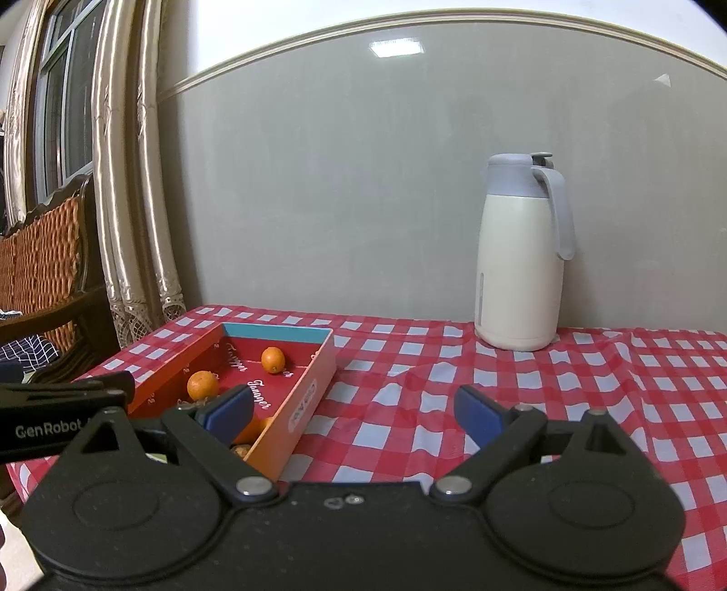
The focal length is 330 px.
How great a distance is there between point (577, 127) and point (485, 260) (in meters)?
0.292

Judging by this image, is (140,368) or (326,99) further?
(326,99)

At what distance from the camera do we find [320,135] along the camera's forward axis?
554 millimetres

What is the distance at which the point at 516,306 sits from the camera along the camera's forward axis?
0.407 metres

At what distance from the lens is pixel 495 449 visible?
0.222 feet

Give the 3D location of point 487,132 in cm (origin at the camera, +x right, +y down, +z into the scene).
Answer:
(21.3, -28.3, 45.9)

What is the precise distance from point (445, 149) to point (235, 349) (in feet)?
1.470

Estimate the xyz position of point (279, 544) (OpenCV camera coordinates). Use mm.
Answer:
(-12, 36, 42)

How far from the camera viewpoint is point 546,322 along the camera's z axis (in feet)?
1.341

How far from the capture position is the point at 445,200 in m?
0.523

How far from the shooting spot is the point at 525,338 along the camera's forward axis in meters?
0.414

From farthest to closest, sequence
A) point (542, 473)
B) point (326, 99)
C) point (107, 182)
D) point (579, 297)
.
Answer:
point (107, 182)
point (326, 99)
point (579, 297)
point (542, 473)

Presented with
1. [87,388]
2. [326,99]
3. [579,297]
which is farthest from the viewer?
[326,99]

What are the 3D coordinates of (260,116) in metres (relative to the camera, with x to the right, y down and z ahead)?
(-0.188, -0.384, 0.576)

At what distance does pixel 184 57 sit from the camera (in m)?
0.592

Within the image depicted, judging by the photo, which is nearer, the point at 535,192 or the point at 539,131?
the point at 535,192

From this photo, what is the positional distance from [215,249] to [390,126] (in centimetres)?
46.1

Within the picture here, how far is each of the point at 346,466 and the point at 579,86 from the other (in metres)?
0.631

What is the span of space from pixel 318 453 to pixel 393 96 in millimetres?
538

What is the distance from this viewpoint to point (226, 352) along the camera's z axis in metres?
0.451

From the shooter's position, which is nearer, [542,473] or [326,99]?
[542,473]

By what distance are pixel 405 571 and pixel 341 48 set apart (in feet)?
2.222

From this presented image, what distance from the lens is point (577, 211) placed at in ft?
1.462
